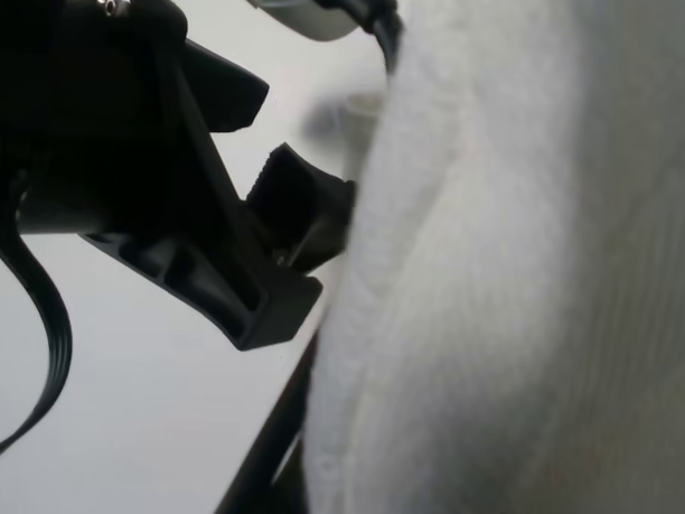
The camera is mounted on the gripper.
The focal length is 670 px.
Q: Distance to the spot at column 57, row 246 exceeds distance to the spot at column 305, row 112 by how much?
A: around 135 mm
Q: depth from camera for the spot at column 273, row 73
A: around 300 mm
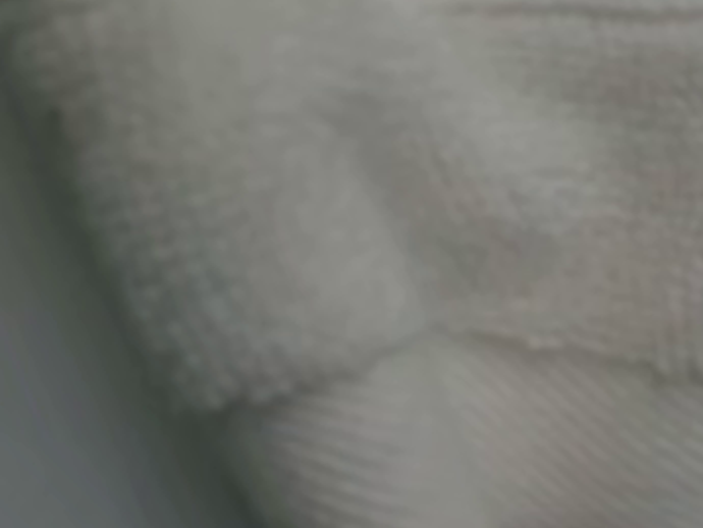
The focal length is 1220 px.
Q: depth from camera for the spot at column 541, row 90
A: around 92 mm
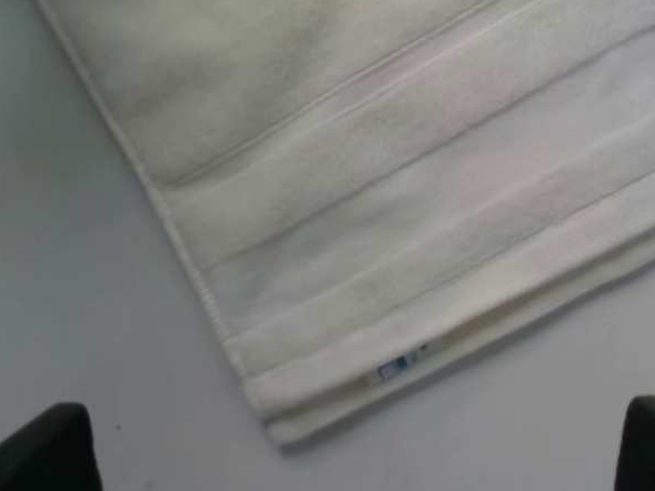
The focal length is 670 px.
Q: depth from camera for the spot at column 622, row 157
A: around 259 mm
